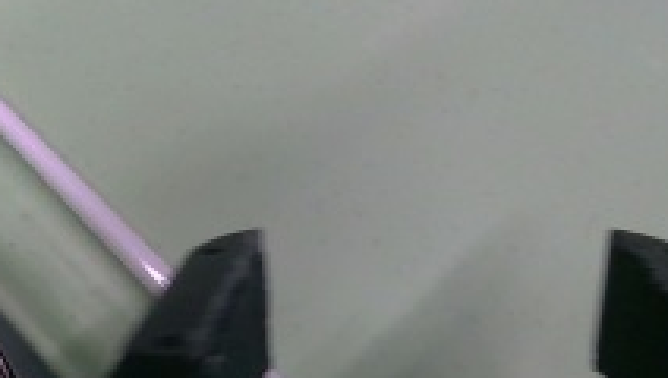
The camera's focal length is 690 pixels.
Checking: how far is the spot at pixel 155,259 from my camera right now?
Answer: It's roughly 137mm from the lens.
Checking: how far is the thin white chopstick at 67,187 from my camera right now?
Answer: It's roughly 143mm from the lens.
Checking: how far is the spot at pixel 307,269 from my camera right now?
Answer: It's roughly 141mm from the lens.
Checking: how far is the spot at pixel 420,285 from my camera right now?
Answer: It's roughly 142mm from the lens.
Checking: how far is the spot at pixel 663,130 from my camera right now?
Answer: It's roughly 170mm from the lens.
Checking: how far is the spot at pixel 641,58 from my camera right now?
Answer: It's roughly 181mm from the lens.
